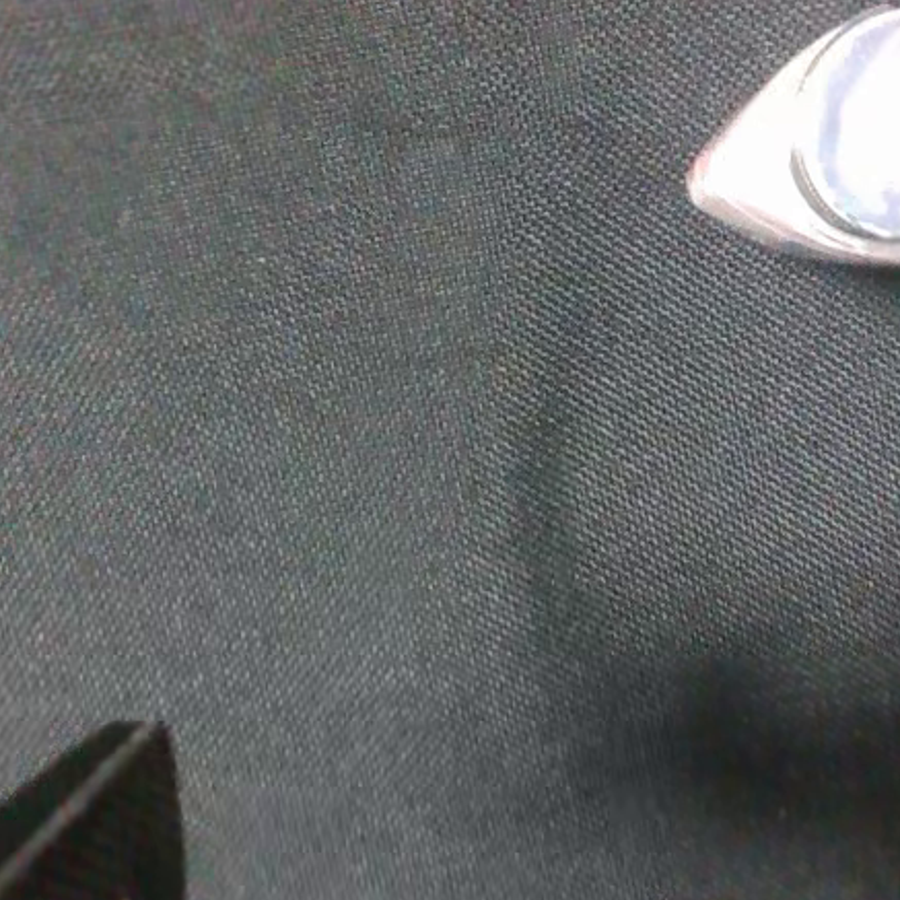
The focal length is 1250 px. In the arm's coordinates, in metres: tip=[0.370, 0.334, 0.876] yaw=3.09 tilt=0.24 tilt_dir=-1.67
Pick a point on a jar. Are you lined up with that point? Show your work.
Jar: pixel (872, 130)
Going straight down, the gripper lands at: (561, 522)
Offset right in the picture: about 0.042 m
Offset up in the picture: about 0.071 m
Picture right, in the arm's axes = (cos(yaw), sin(yaw)) = (cos(3.09), sin(3.09)) = (-0.999, 0.052)
Picture up, in the arm's axes = (-sin(yaw), cos(yaw)) = (-0.052, -0.999)
Move = offset right * picture right + offset up * picture up = 0.042 * (-0.999, 0.052) + 0.071 * (-0.052, -0.999) = (-0.046, -0.069) m
Goal = tip + move = (0.370, 0.334) + (-0.046, -0.069) = (0.324, 0.265) m
Length of the move = sqrt((-0.046)^2 + (-0.069)^2) = 0.083 m
Lined up (within 0.02 m)? 0.083 >= 0.02, so no
